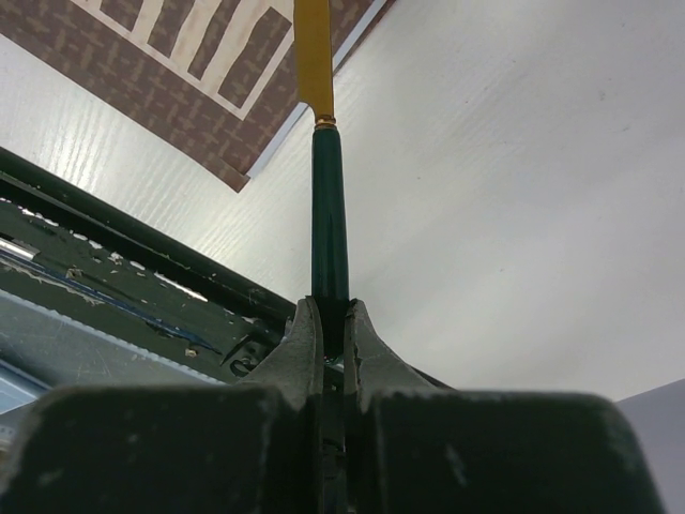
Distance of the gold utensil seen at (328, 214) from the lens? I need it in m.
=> 0.141m
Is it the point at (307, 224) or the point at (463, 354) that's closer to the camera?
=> the point at (307, 224)
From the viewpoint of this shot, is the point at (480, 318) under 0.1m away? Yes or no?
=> no
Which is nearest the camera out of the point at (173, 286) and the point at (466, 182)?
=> the point at (466, 182)
